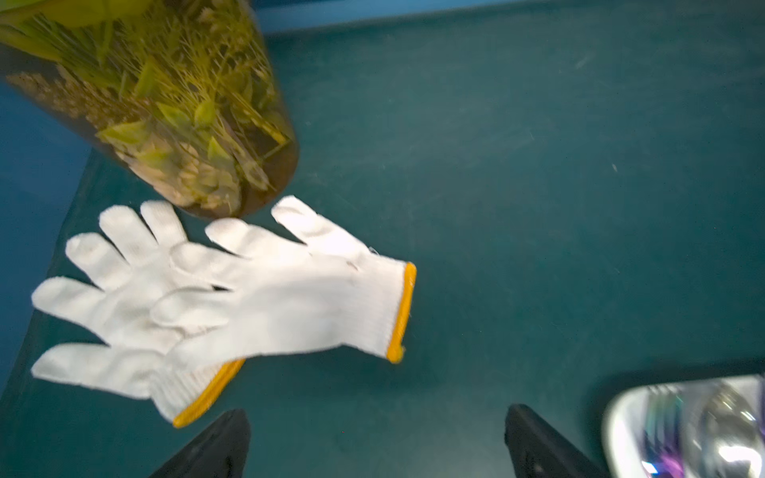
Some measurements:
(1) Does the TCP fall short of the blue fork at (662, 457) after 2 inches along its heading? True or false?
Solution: false
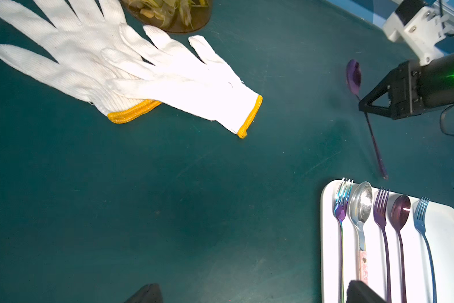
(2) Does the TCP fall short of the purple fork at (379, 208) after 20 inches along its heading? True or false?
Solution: false
